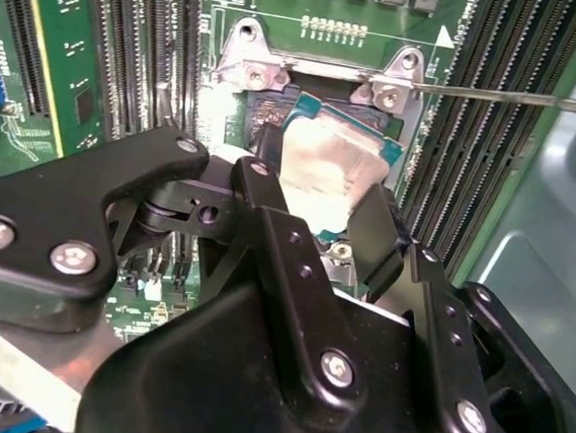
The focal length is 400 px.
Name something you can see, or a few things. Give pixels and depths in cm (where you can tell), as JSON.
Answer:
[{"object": "socket bracket", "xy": [246, 60], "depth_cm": 13.2}, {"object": "cpu", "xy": [327, 161], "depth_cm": 14.9}, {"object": "thin metal lever", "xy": [498, 95]}]

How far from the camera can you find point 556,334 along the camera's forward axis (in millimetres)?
142

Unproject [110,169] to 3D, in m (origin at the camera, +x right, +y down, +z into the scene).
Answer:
(-0.037, -0.010, 0.084)

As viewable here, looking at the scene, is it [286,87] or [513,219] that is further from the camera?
[513,219]

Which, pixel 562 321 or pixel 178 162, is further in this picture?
pixel 562 321

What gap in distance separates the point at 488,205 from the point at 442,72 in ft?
0.206

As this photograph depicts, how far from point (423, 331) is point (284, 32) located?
10.1 centimetres

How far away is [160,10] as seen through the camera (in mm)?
126

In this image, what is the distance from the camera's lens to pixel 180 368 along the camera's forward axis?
0.058m

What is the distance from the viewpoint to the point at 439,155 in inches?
6.12

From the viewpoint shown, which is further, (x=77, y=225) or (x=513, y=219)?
(x=513, y=219)

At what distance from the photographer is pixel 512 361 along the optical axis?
9.7cm

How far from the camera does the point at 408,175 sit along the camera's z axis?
16.2cm

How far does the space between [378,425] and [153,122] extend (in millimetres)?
124

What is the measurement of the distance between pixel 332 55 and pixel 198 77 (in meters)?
0.047

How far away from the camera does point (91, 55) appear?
0.420 feet

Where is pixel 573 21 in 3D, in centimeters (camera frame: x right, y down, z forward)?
(9.3, -6.3, 12.7)

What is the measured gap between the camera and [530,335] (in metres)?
0.155
